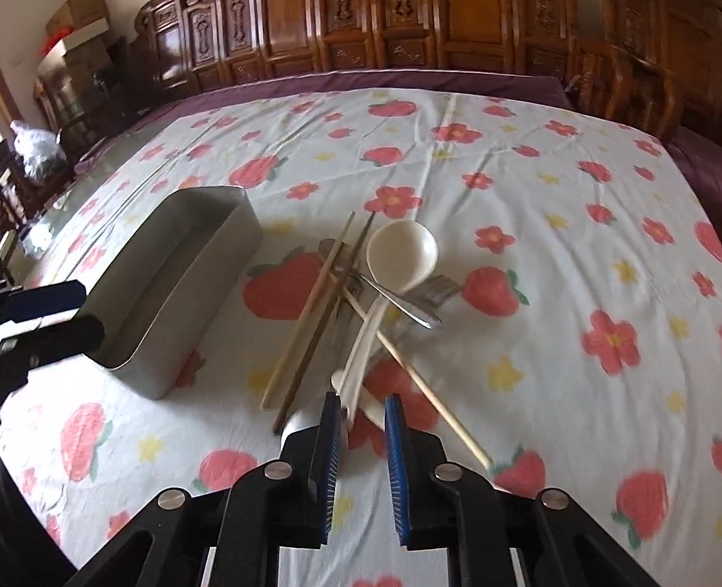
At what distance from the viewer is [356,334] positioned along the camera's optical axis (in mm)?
253

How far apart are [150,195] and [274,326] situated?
389 millimetres

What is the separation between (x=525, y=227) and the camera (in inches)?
11.80

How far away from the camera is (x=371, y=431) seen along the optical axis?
20.6 cm

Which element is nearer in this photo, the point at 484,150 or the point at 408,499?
the point at 408,499

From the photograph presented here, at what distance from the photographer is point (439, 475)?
73 mm

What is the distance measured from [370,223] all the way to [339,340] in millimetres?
108

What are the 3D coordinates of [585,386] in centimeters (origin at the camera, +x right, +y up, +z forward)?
(15.6, -6.2, 19.8)

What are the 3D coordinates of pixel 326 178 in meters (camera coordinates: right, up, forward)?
(-0.041, 0.136, 0.395)

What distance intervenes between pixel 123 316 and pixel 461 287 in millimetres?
330

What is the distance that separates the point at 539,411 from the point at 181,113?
154.0cm

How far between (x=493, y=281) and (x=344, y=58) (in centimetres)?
121.8

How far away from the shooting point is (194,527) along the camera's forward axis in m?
0.060

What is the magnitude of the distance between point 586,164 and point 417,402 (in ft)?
1.257

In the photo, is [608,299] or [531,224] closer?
[608,299]

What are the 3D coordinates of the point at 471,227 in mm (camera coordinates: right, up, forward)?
(102, 62, 308)

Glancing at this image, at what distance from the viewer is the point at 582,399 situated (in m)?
0.193

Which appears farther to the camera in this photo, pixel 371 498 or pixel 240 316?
pixel 240 316

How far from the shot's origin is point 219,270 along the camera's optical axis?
28.4cm

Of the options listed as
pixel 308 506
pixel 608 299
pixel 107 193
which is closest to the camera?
pixel 308 506

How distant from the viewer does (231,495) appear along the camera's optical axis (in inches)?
2.49

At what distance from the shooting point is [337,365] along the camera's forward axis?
239 mm

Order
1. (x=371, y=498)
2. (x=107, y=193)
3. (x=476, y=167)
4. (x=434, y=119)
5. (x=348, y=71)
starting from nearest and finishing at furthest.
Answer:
(x=371, y=498)
(x=476, y=167)
(x=434, y=119)
(x=107, y=193)
(x=348, y=71)
